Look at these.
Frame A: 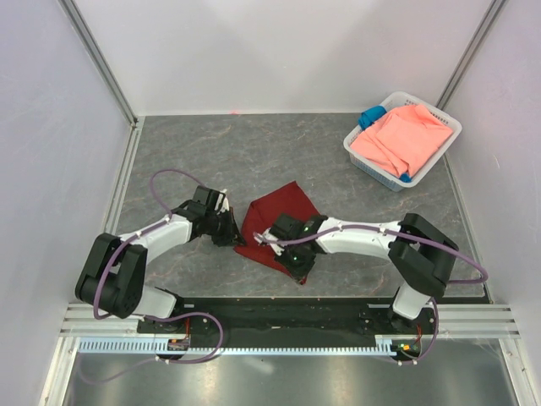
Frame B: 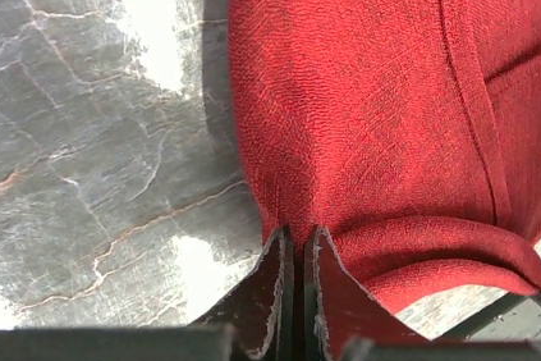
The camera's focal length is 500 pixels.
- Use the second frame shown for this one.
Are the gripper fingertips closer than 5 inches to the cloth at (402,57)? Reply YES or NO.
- YES
